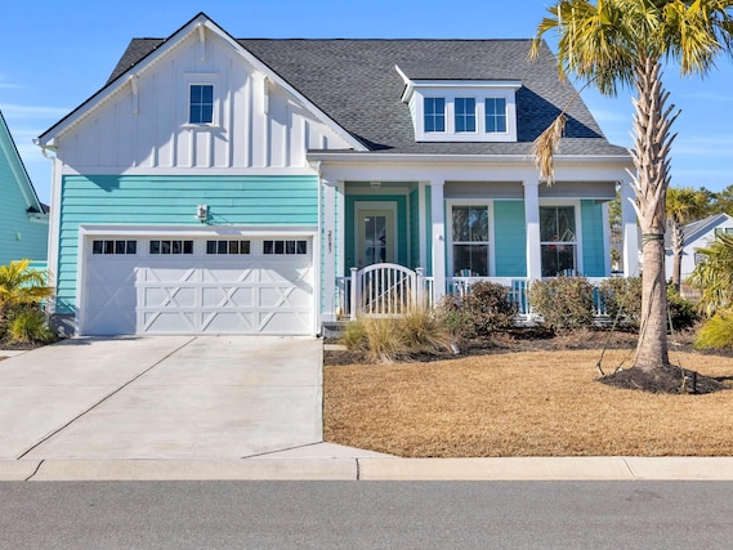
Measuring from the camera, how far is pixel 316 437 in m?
5.35

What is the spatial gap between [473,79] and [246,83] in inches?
216

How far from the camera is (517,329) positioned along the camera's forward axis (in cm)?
1201

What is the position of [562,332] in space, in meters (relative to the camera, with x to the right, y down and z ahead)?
(4.09, 1.21, 11.48)

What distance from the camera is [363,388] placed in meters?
7.30

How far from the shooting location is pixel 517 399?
657 centimetres

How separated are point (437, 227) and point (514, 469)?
8.31m

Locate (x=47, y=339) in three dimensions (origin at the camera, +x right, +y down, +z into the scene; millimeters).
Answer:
(-6657, 1342, 11211)

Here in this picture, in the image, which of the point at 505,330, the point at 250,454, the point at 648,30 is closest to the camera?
the point at 250,454

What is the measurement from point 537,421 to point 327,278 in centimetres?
713

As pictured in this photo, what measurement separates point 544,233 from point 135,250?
10.0 metres

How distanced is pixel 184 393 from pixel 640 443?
5345 millimetres

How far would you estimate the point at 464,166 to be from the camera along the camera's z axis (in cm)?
1267

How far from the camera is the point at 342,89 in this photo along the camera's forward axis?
15.3 metres

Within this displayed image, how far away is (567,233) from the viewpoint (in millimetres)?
13966

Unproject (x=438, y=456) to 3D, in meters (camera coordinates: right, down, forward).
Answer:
(0.63, 1.58, 4.76)

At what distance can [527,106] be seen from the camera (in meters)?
15.0

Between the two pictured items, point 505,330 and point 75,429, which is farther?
point 505,330

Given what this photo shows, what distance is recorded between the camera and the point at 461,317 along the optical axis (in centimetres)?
1092

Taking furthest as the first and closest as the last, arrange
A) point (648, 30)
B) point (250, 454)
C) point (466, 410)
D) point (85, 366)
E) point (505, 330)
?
point (505, 330) > point (85, 366) > point (648, 30) > point (466, 410) > point (250, 454)

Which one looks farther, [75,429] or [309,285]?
[309,285]

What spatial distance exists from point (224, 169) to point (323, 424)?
8.48m

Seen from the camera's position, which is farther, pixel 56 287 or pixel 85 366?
pixel 56 287
